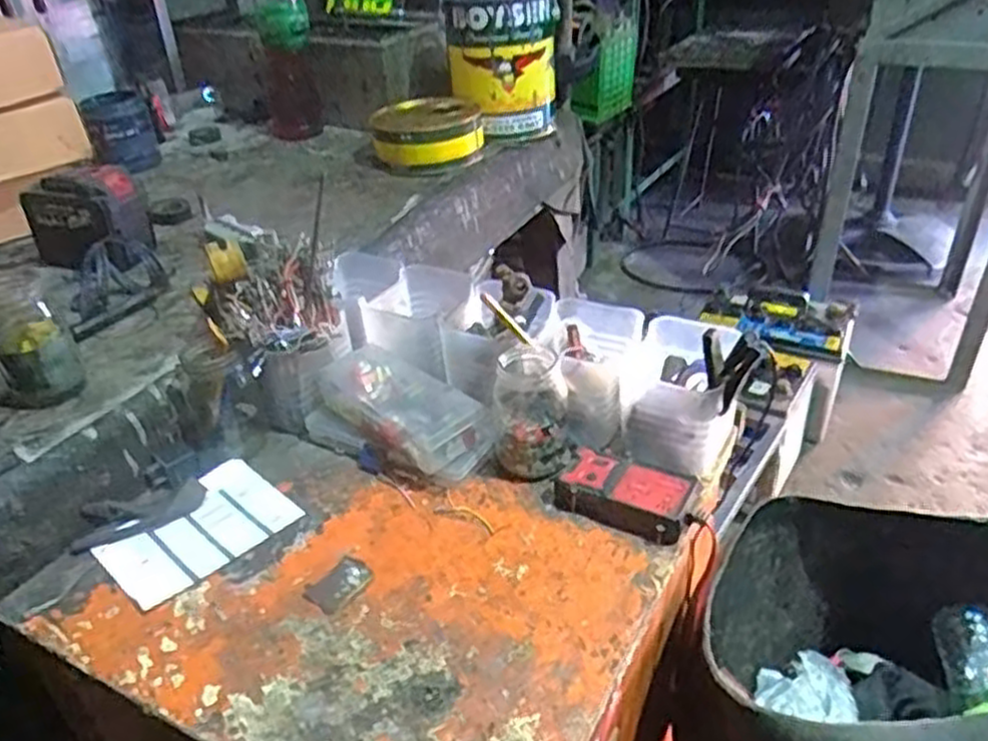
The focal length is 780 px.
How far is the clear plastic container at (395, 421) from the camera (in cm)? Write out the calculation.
Edge pixels: (319, 371), (483, 457)
Physical size ≈ 17.0 cm
Size in pixels = √((483 - 319)² + (457 - 371)²) = 185 px
Depth = focal length × physical size / size in pixels = 780 × 17.0 / 185 = 71.7 cm
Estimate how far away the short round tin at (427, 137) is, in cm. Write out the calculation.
Edge pixels: (371, 140), (483, 125)
Physical size ≈ 16.7 cm
Size in pixels = √((483 - 371)² + (140 - 125)²) = 113 px
Depth = focal length × physical size / size in pixels = 780 × 16.7 / 113 = 115.3 cm
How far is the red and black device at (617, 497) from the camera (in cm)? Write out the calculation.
Edge pixels: (557, 477), (684, 523)
Physical size ≈ 11.0 cm
Size in pixels = √((684 - 557)² + (523 - 477)²) = 135 px
Depth = focal length × physical size / size in pixels = 780 × 11.0 / 135 = 63.6 cm
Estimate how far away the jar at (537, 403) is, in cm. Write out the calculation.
Edge pixels: (528, 345), (535, 480)
Physical size ≈ 11.7 cm
Size in pixels = √((535 - 528)² + (480 - 345)²) = 135 px
Depth = focal length × physical size / size in pixels = 780 × 11.7 / 135 = 67.6 cm
